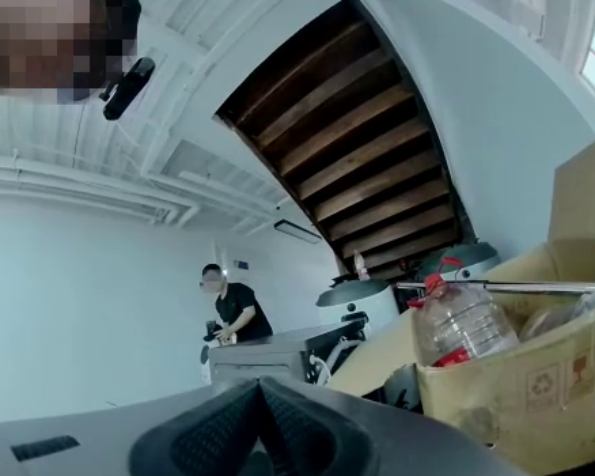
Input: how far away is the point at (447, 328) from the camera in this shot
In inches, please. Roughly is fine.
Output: That's 19 inches.
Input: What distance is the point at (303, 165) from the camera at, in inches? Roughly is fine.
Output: 68 inches or so.
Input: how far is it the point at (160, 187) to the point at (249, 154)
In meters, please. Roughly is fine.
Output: Roughly 1.00 meters in a straight line.
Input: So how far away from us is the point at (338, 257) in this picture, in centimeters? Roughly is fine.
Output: Roughly 231 centimeters.
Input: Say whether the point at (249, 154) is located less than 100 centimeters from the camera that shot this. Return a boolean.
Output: false
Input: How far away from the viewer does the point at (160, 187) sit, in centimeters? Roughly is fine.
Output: Maybe 187 centimeters.
